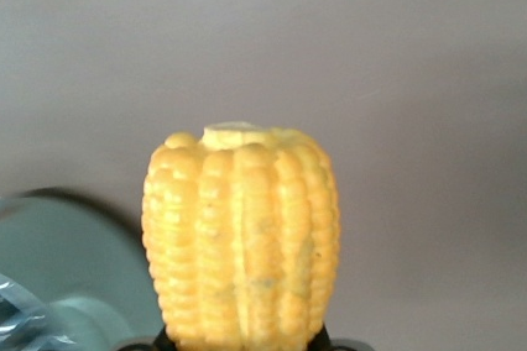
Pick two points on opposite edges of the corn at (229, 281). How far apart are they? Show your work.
True span ~ 4.4 cm
Edge pixels: (155, 281), (333, 281)
Span in the image = 333 - 155 = 178 px
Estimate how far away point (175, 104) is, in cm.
41.8
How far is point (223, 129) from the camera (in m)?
0.12
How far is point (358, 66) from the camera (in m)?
0.37
